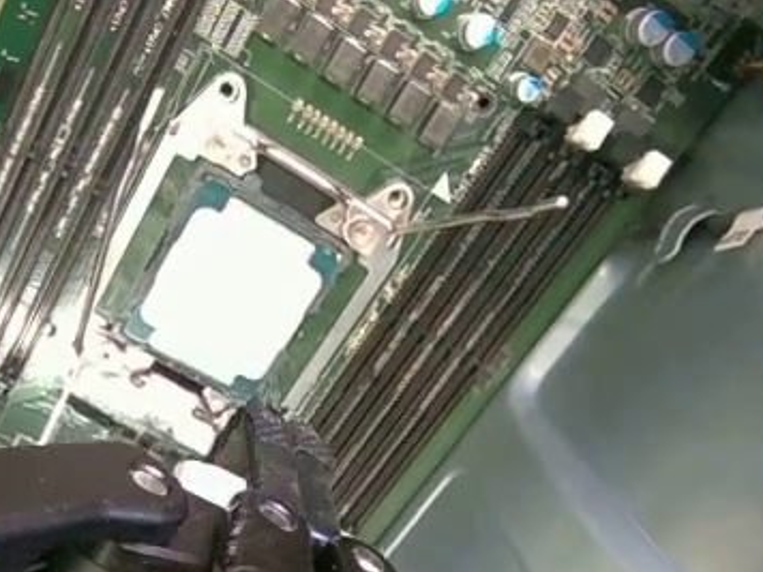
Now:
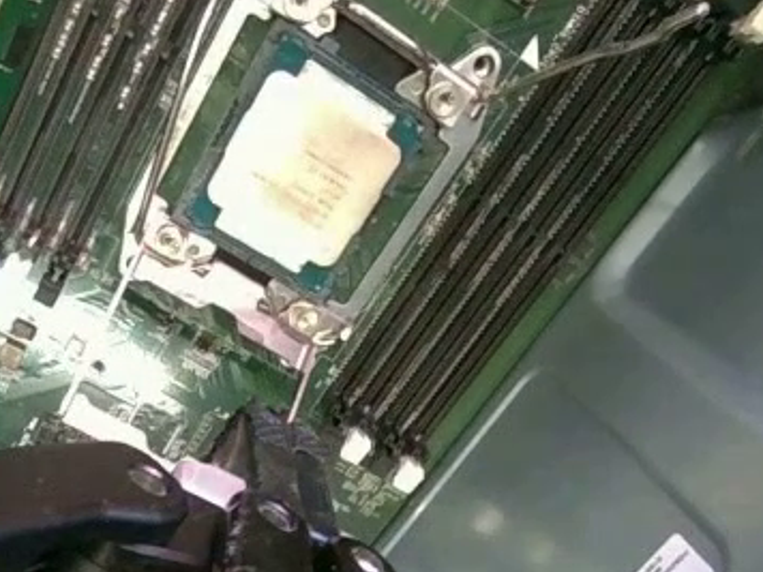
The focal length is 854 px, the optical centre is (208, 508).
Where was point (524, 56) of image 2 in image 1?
[435, 190]
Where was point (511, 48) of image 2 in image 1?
[423, 183]
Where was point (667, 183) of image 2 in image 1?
[576, 301]
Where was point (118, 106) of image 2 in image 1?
[56, 235]
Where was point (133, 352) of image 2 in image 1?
hidden
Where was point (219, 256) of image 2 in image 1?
[156, 368]
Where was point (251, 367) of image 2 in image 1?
hidden
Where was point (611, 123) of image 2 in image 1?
[520, 249]
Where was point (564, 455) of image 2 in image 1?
[474, 562]
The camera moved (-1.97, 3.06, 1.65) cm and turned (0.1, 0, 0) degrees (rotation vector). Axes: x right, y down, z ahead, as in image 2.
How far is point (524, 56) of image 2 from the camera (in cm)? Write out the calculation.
In image 1: (435, 190)
Lens distortion: small
Corrected for the turn = (435, 190) rotated by (-0.1, 0, 0) degrees = (435, 192)
Shift in y = 192 - 56 = 136 px
Pixels from centre = 192 - 508 = -316 px
Depth = (focal length * move down - pixels from centre * move ahead) / shift = (854 * 3.06 - (-316) * 1.65) / 136 = (2613.24 - (-521.4)) / 136 = 3134.64 / 136 = 23.0 cm
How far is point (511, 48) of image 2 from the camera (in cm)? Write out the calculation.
In image 1: (423, 183)
Lens distortion: small
Corrected for the turn = (423, 183) rotated by (-0.1, 0, 0) degrees = (423, 185)
Shift in y = 185 - 48 = 137 px
Pixels from centre = 185 - 508 = -323 px
Depth = (focal length * move down - pixels from centre * move ahead) / shift = (854 * 3.06 - (-323) * 1.65) / 137 = (2613.24 - (-532.95)) / 137 = 3146.19 / 137 = 23.0 cm
